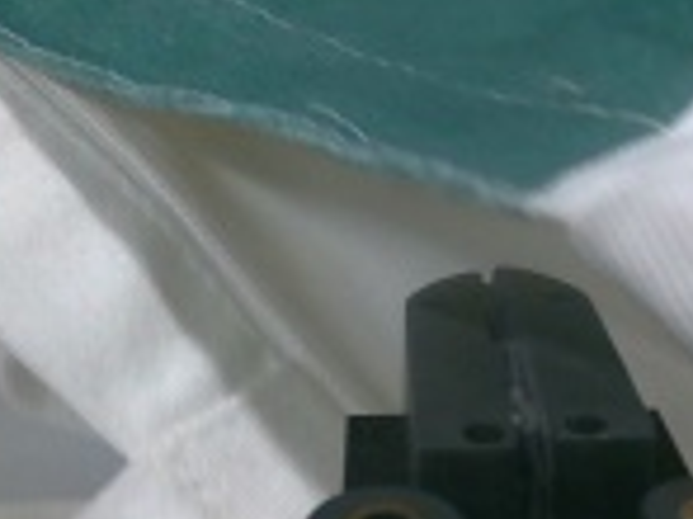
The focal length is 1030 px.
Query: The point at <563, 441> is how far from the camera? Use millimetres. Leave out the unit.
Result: 79
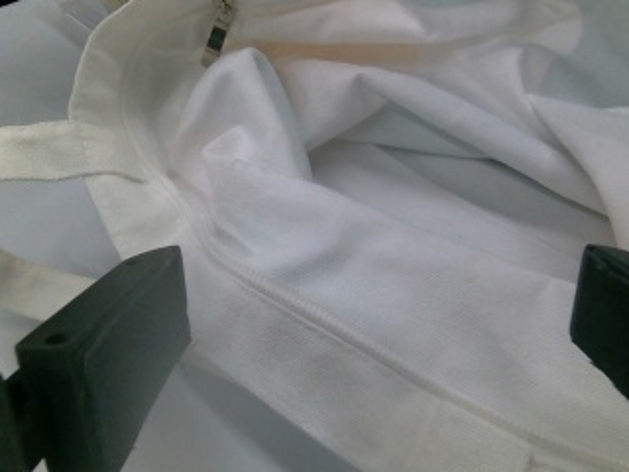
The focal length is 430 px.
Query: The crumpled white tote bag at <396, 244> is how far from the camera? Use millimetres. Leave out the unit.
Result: 131
